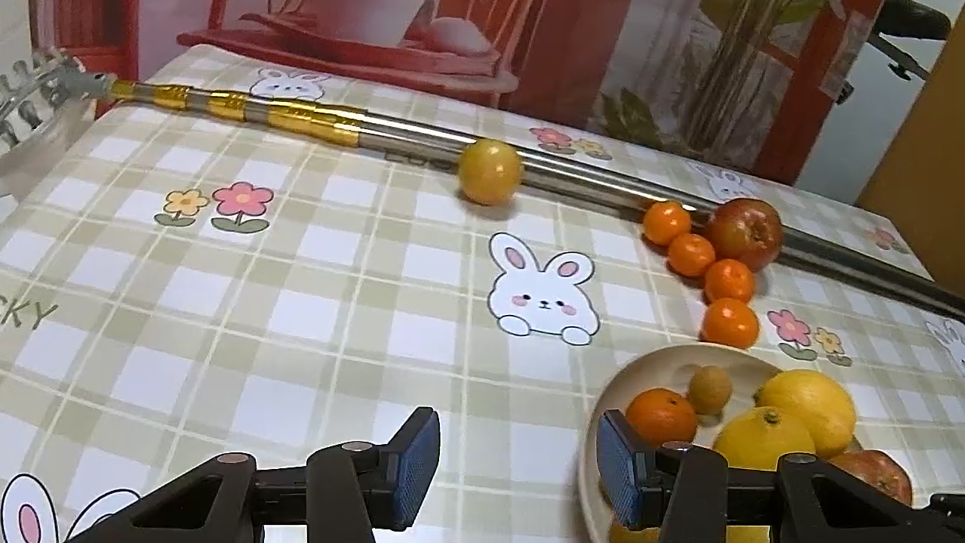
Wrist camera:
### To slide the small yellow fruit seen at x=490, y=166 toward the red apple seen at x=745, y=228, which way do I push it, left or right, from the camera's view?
right

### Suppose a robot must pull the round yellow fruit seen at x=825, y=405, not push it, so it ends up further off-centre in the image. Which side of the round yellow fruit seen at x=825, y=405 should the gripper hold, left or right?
right

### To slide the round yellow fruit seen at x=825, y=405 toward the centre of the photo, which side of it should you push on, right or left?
right

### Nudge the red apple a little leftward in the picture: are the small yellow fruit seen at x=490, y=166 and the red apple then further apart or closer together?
closer together

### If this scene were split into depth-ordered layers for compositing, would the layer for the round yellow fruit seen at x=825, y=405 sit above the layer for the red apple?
yes

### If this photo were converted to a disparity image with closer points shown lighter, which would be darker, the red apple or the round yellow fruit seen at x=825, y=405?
the red apple

